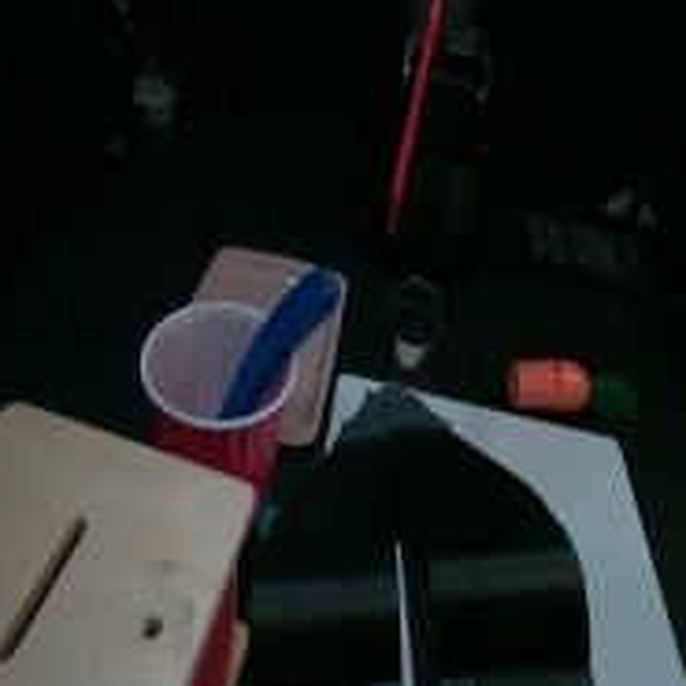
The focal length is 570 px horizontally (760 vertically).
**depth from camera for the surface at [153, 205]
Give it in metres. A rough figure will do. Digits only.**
0.74

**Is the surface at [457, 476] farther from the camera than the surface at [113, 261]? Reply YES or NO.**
NO

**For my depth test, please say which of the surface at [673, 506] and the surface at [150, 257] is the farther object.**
surface at [150, 257]

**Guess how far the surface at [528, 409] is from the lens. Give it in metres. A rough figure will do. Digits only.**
0.58

